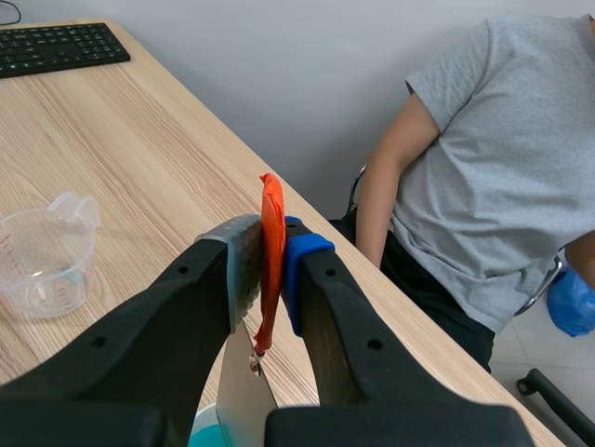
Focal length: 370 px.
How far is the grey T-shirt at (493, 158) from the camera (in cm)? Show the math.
Physical span ≈ 60.9 cm
Endpoints: (493, 20), (493, 330)
Apparent span = 330 - 20 = 310 px
Distance = focal length * physical span / apparent span = 370 * 60.9 / 310 = 72.7 cm
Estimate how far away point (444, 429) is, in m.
0.043
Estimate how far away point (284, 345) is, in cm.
43.5
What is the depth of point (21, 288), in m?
0.334
